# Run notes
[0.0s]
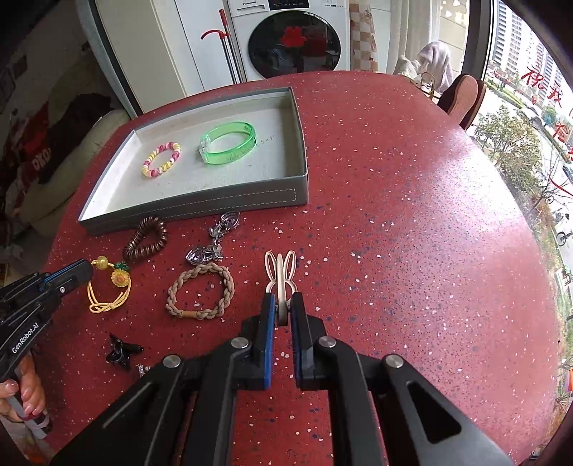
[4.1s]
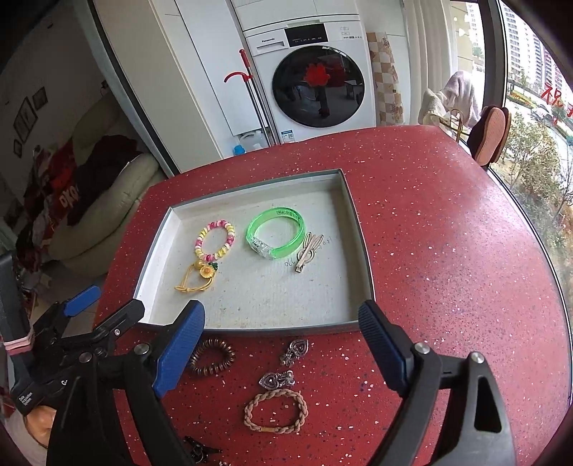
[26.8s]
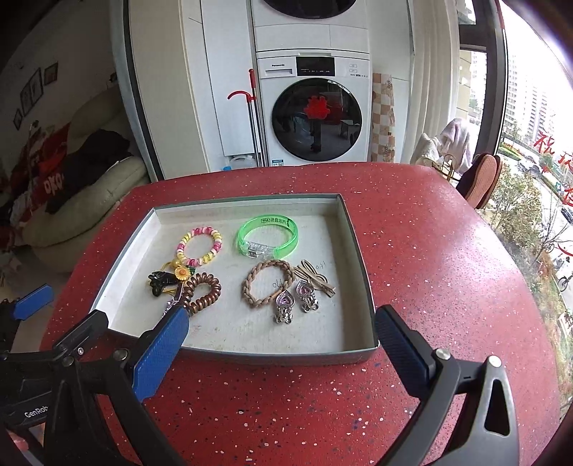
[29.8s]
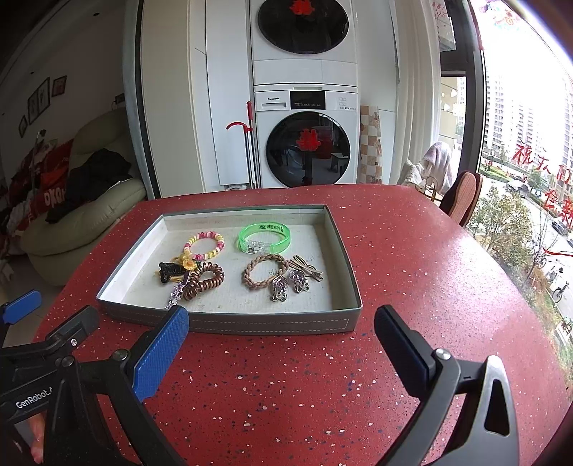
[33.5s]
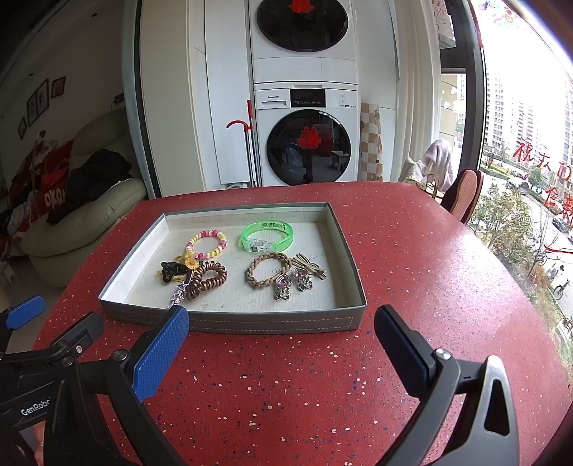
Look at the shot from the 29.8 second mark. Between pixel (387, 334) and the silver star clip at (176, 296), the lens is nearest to pixel (387, 334).
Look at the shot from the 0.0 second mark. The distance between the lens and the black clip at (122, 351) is 13.4 centimeters.
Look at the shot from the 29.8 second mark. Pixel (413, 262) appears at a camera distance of 26.7 centimeters.
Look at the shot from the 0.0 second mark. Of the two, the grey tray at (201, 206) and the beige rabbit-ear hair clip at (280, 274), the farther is the grey tray.
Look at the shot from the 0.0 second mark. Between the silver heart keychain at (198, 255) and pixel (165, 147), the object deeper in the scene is pixel (165, 147).
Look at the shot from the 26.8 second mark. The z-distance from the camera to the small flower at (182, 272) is 22.9 centimeters.
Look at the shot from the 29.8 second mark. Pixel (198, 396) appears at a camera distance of 14.3 centimeters.
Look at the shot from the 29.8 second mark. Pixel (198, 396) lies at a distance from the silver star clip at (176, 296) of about 11.7 centimeters.
